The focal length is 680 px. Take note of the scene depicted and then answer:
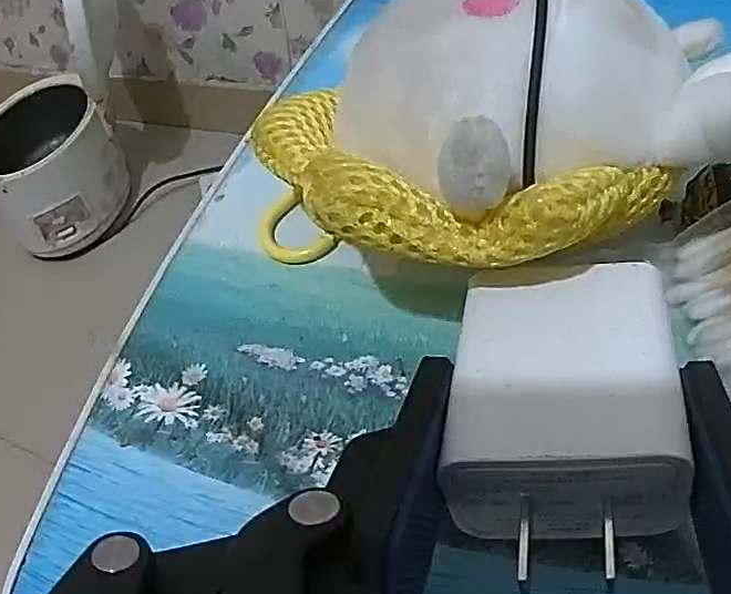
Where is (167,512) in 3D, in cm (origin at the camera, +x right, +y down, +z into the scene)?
(-4.5, 4.6, 13.9)

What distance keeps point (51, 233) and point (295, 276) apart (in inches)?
34.53

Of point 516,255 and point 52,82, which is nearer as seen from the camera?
point 516,255

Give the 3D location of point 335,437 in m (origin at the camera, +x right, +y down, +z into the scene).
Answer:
(-0.007, 0.030, 0.144)

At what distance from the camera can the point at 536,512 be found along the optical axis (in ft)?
0.333

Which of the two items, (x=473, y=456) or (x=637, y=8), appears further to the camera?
(x=637, y=8)

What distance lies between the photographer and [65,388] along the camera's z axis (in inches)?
33.78

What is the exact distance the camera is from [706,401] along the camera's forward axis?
0.093 metres

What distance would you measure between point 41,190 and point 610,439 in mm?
926

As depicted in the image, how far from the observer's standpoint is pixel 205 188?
39.80 inches

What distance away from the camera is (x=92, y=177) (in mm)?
915

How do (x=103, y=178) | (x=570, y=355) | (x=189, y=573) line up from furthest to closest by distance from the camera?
(x=103, y=178) → (x=570, y=355) → (x=189, y=573)

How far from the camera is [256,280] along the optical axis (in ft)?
0.572

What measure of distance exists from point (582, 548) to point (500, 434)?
0.041 metres

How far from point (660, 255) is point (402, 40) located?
0.247ft

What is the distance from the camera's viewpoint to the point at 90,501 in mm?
144

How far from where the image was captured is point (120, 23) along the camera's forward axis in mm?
993

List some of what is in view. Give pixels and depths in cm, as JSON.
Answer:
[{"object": "rice cooker", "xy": [48, 165], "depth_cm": 84.6}, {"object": "white charger plug", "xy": [557, 320], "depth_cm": 11.1}, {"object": "picture-printed table", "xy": [265, 466], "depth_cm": 14.3}, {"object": "white plush toy", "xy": [557, 65], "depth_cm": 11.4}]
